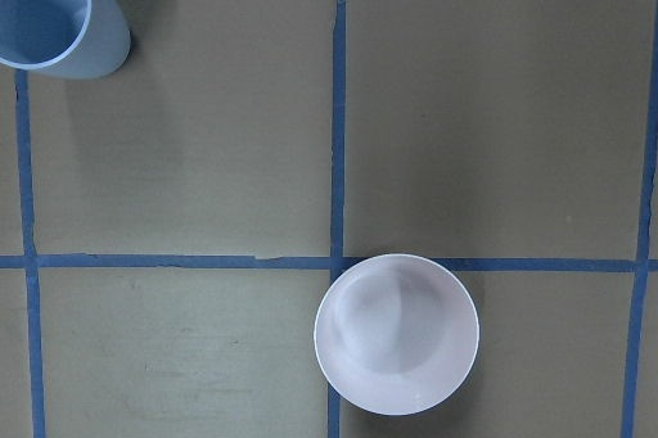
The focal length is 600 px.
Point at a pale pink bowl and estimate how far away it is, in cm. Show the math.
Pixel: (396, 335)
Endpoints: (315, 323), (478, 346)
Size in pixels = sqrt((478 - 315)^2 + (346 - 323)^2) = 165 px
Actual size ≈ 11.9 cm
Depth = focal length * actual size / size in pixels = 600 * 11.9 / 165 = 43.3 cm
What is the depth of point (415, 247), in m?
0.47
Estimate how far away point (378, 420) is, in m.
0.49
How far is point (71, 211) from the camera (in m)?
0.46
